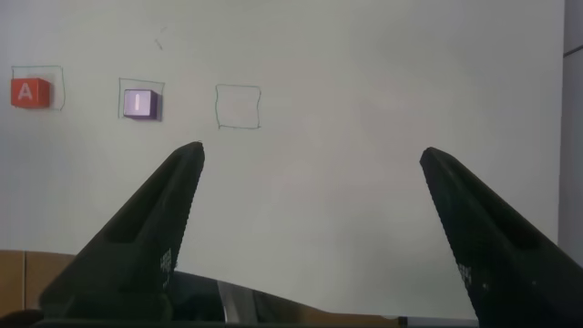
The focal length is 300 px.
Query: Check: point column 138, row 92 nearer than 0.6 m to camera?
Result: Yes
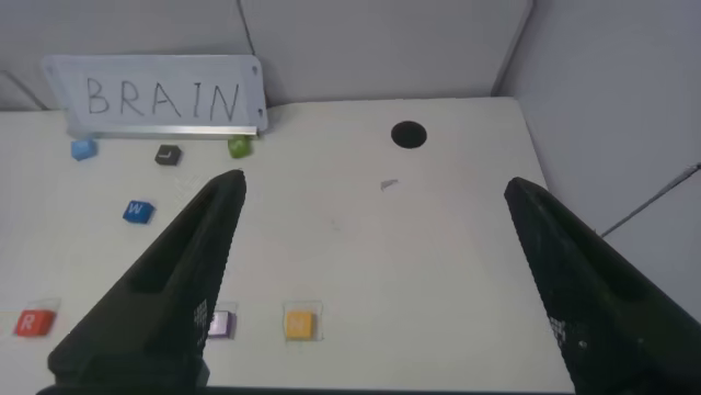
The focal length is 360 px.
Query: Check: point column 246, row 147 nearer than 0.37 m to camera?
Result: No
